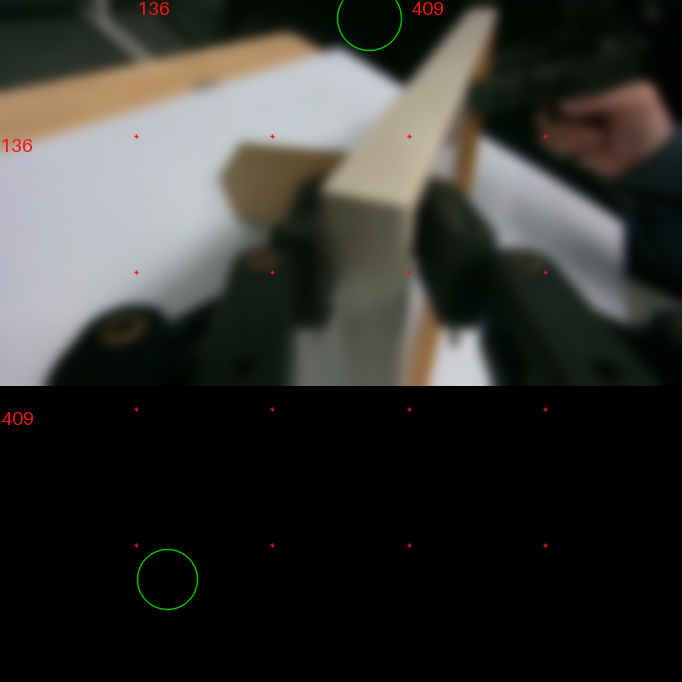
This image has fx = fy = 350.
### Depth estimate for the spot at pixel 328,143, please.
39.4 centimeters.

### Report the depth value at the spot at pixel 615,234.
45.7 centimeters.

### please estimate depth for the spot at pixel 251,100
40.5 centimeters.

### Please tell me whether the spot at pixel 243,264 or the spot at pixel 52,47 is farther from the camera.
The spot at pixel 52,47.

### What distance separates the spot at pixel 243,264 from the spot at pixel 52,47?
173.1 centimeters.

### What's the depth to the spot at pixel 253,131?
36.8 centimeters.

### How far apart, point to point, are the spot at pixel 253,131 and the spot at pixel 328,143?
8.3 centimeters.

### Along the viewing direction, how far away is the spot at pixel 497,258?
7.0 centimeters.

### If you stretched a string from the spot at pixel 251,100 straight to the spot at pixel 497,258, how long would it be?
38.1 centimeters.

